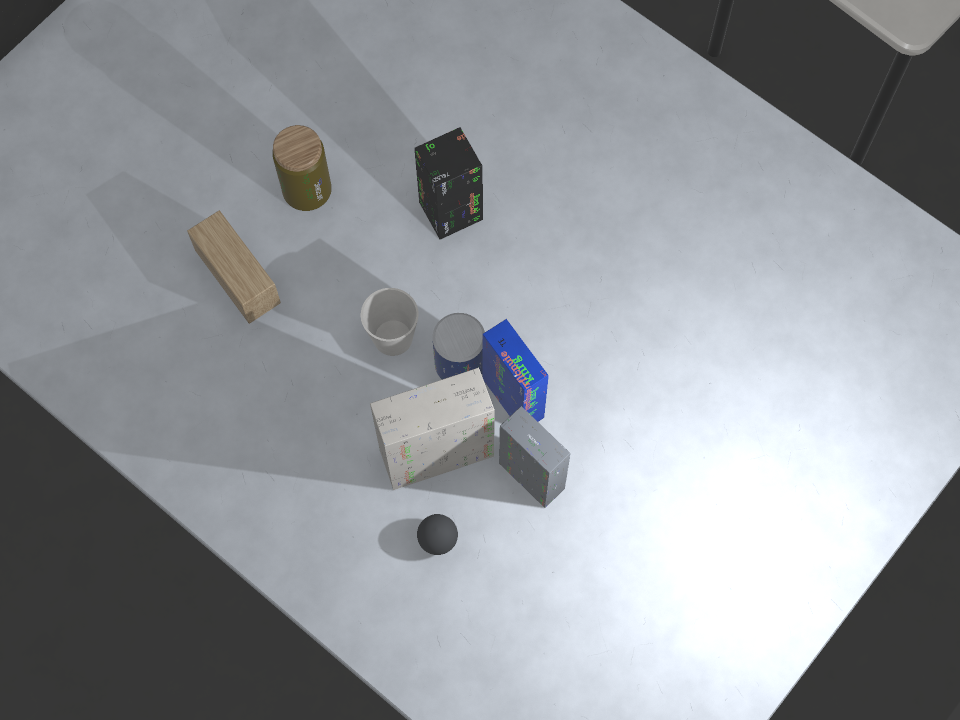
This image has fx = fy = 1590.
What's the z-distance of the cup located at [390, 320] from the camera? Roughly is fine. Write numbers in words.
eight feet
What's the z-distance of the box located at [533, 456] from the camera? Roughly is fine. Write numbers in words.
seven feet
What's the z-distance of the ball located at [437, 534] from the camera? Roughly is fine. Write numbers in words.
seven feet
